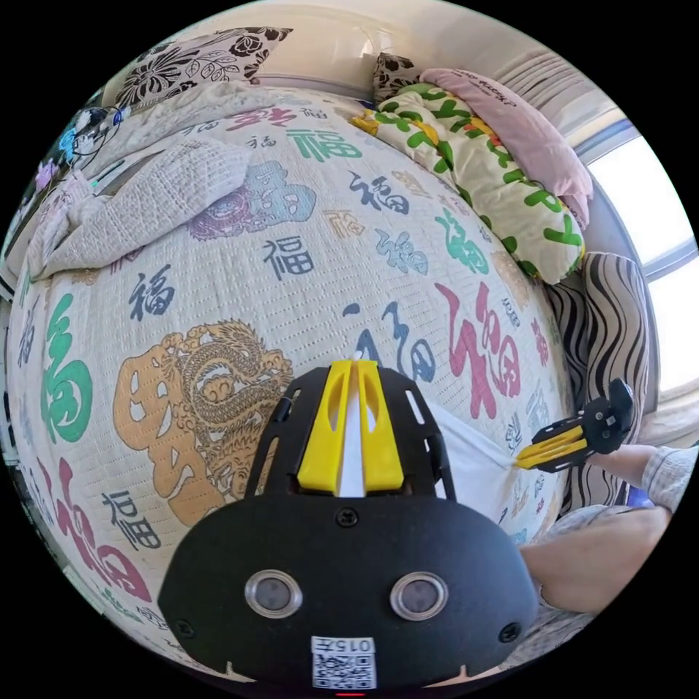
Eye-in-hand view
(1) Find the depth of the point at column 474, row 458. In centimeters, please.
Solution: 24cm
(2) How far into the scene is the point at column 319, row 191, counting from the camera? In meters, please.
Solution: 0.27m
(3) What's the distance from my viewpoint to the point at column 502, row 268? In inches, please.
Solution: 18in
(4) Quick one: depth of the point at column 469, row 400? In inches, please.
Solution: 10in
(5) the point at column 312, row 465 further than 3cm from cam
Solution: yep
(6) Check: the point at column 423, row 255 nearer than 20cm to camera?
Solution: nope
